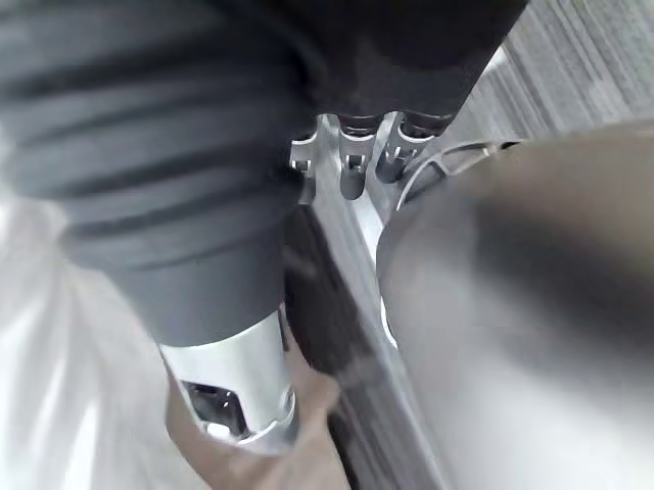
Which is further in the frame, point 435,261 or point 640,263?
point 435,261

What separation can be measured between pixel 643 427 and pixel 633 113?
618 millimetres

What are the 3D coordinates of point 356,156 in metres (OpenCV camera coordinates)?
(0.020, -0.056, 0.171)

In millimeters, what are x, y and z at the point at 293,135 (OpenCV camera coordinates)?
(-5, -25, 62)

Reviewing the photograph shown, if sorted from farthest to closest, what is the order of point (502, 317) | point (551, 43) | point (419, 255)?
point (551, 43), point (419, 255), point (502, 317)

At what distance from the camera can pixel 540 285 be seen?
0.071 m

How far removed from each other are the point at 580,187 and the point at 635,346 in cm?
4.3

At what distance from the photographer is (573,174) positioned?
0.259ft

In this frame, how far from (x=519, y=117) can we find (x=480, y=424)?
59.5 cm

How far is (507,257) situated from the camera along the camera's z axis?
0.076 metres

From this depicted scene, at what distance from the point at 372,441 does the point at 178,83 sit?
727 mm

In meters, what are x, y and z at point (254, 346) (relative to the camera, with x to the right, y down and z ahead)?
(-0.014, 0.019, 0.067)

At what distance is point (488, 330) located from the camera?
88 millimetres

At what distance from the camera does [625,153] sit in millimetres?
70

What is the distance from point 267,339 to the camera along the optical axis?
69 millimetres

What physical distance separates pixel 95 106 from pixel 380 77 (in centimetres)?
5.5

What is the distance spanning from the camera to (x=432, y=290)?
0.107 m

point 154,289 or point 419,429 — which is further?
point 419,429

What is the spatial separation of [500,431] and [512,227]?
0.047 metres

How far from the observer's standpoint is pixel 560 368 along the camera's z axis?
6.1cm

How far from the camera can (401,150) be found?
0.470 ft

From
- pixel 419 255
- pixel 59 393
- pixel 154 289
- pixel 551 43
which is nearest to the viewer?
pixel 154 289

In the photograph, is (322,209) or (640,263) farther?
(322,209)
